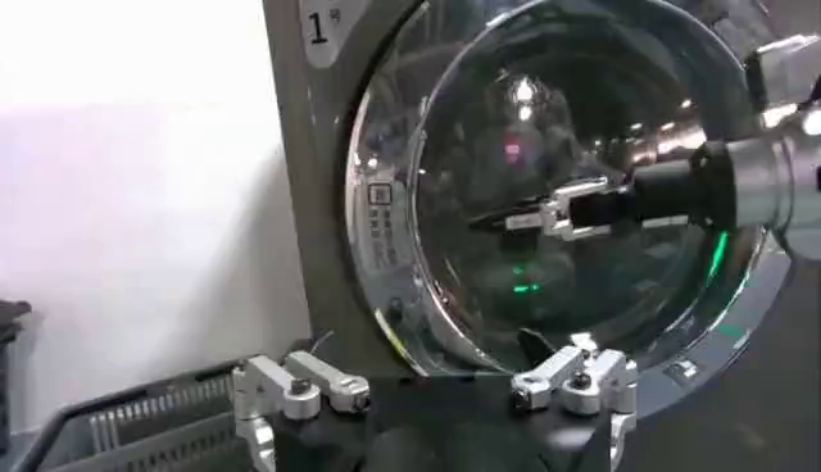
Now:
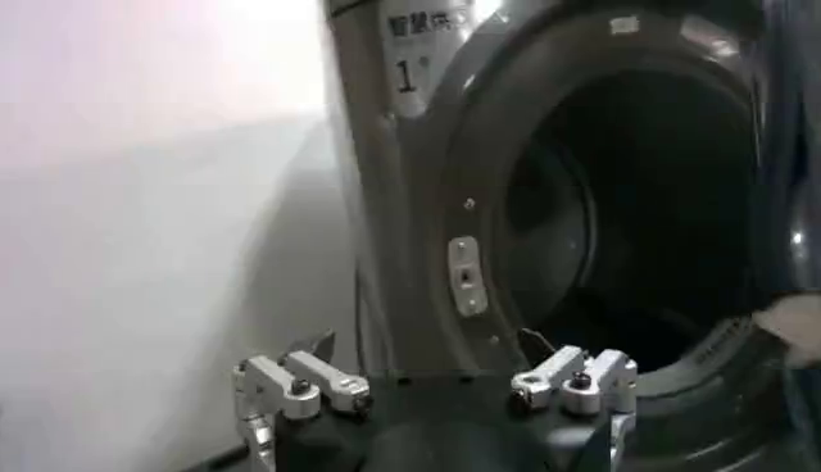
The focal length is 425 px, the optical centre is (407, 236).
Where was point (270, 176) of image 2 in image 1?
[274, 122]
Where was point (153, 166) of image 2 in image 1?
[167, 105]
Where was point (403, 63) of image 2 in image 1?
[315, 15]
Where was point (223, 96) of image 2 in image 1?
[234, 42]
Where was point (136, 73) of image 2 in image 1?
[154, 15]
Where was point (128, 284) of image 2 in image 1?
[143, 213]
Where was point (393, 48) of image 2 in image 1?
[306, 3]
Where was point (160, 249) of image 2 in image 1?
[172, 184]
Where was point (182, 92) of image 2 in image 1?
[195, 36]
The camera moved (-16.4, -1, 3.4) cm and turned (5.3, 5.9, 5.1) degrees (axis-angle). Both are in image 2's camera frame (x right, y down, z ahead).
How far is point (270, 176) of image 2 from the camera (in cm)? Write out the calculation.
In image 1: (274, 122)
Lens distortion: small
Without the rotation = (274, 122) rotated by (-5.3, -5.9, -5.1) degrees = (219, 174)
Parallax in x = 219 − 270 = -51 px
Pixels from centre = 219 − 407 = -188 px
Depth = (focal length × move right − pixels from centre × move ahead) / parallax = (425 × (-16.4) − (-188) × 3.4) / (-51) = (-6970 − (-639.2)) / (-51) = -6330.8 / (-51) = 124.1 cm
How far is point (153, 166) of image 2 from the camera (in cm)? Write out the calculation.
In image 1: (167, 105)
Lens distortion: small
Without the rotation = (167, 105) rotated by (-5.3, -5.9, -5.1) degrees = (102, 164)
Parallax in x = 102 − 153 = -51 px
Pixels from centre = 102 − 407 = -305 px
Depth = (focal length × move right − pixels from centre × move ahead) / parallax = (425 × (-16.4) − (-305) × 3.4) / (-51) = (-6970 − (-1037)) / (-51) = -5933 / (-51) = 116.3 cm
